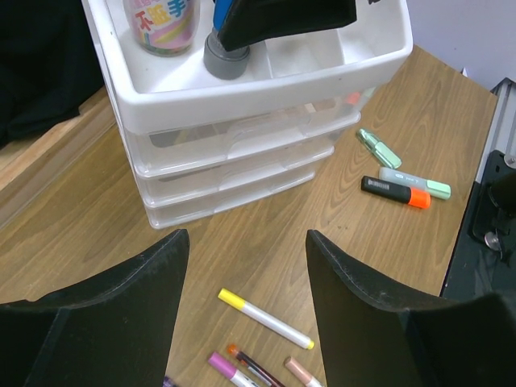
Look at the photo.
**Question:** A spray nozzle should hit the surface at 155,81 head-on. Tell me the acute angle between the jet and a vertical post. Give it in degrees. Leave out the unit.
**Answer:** 1

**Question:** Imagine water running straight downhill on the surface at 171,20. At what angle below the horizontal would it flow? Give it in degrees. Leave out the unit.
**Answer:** 87

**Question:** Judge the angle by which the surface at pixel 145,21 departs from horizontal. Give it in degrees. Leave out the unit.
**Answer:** 87

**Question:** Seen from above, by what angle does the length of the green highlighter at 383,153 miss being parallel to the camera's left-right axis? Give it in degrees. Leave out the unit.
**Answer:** 50

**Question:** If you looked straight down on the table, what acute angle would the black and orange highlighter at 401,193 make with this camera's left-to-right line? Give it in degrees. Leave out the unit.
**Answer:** 12

